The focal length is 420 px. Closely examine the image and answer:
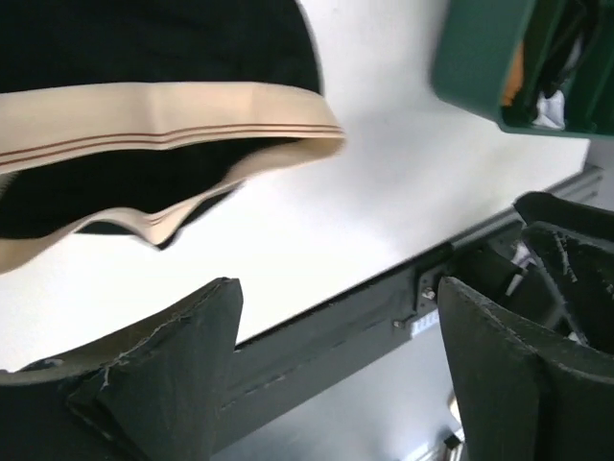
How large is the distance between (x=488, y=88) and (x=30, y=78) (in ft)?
0.944

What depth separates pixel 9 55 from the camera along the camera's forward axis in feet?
0.662

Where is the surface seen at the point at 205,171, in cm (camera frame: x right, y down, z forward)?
(-6.7, -3.9, 28.2)

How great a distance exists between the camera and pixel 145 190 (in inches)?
10.79

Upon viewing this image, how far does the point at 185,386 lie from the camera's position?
0.101 m

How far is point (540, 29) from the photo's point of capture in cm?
31.5

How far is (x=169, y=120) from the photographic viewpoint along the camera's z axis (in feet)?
0.796

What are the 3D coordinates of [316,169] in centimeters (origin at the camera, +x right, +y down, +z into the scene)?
(0.7, -5.1, 34.9)

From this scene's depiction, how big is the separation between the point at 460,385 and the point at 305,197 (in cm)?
25.6

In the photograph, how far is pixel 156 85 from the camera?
23.8 cm

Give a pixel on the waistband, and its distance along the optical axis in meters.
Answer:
[123,134], 0.231 meters

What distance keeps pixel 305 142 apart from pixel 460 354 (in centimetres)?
20.7

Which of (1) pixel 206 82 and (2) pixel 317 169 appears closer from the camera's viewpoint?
(1) pixel 206 82

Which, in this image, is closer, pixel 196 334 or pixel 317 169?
pixel 196 334

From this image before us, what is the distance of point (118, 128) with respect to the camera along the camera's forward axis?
0.229m

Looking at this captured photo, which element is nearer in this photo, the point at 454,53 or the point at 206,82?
the point at 206,82

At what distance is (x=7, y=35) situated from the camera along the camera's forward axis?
0.653ft
